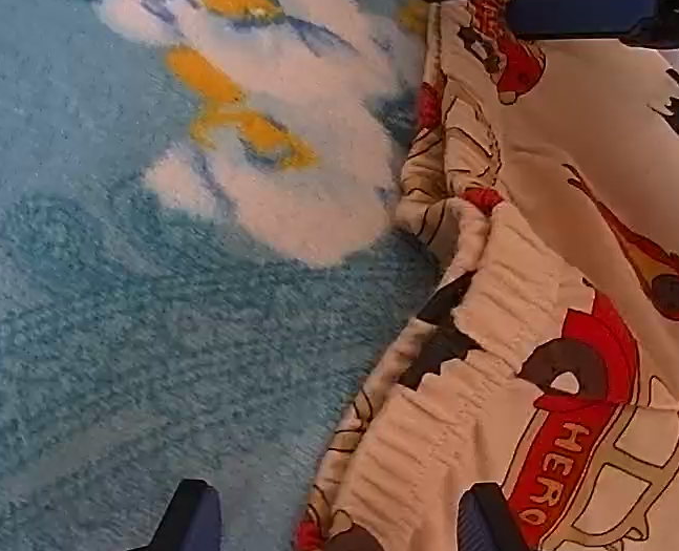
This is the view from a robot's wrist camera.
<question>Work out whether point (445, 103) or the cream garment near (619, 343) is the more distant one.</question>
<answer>point (445, 103)</answer>
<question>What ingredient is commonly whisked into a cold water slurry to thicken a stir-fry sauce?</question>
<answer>Cornstarch</answer>
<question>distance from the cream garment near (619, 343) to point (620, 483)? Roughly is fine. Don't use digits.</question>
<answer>three centimetres</answer>
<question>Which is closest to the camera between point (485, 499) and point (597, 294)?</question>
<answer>point (485, 499)</answer>
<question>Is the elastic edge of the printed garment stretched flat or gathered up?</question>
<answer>The elastic edge is gathered up into small puckers.</answer>
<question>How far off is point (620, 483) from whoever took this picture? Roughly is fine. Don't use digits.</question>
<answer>fourteen centimetres</answer>
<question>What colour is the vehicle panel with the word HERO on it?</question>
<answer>Red</answer>
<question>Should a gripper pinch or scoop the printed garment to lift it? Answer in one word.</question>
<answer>Pinch</answer>
